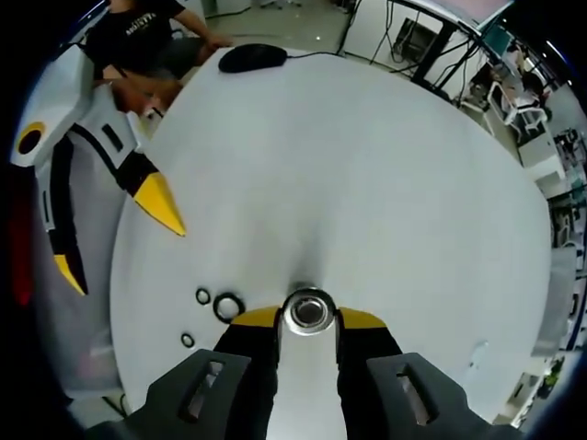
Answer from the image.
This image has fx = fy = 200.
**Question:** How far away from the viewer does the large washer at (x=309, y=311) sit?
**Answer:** ~0.121 metres

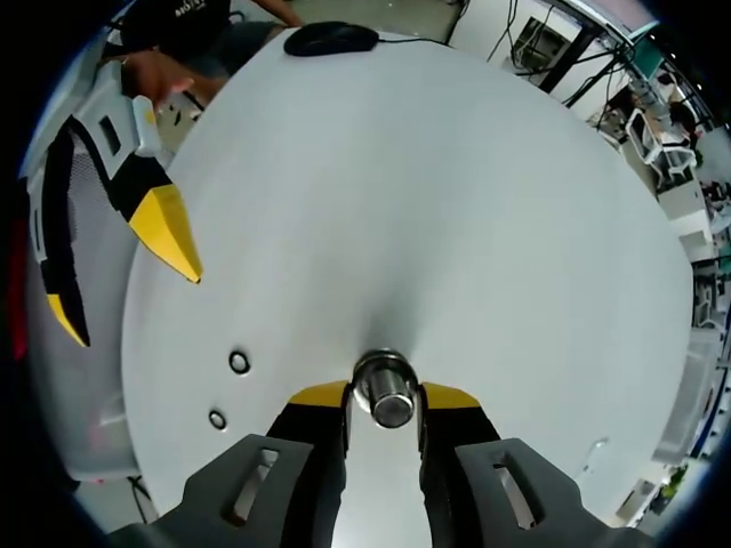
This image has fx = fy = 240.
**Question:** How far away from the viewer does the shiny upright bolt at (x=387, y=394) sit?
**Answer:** ~0.088 metres

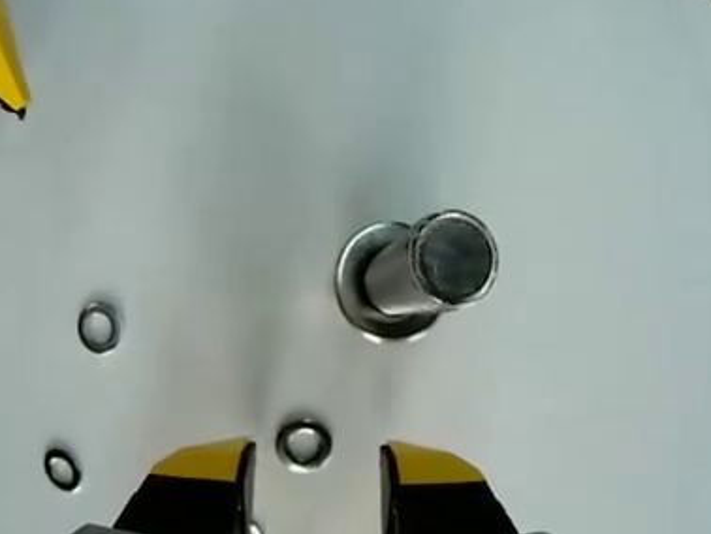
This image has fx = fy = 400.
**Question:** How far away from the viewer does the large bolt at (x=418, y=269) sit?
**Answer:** ~0.070 metres

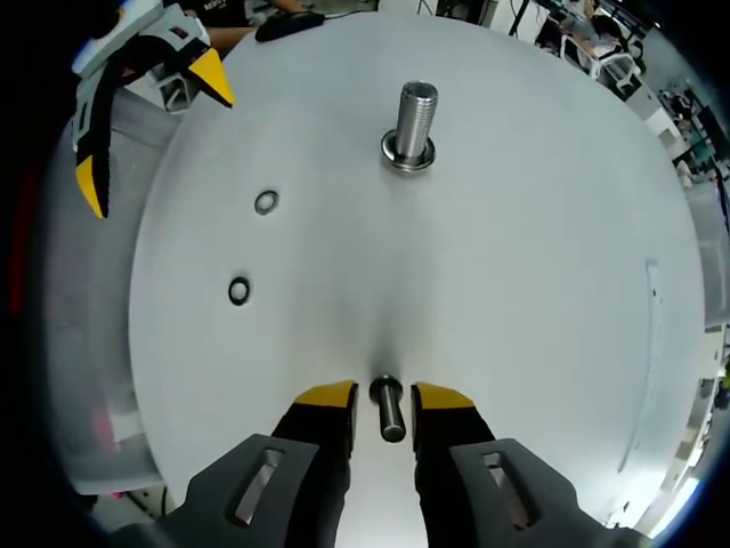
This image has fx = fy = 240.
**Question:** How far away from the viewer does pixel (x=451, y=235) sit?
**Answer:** ~0.148 metres

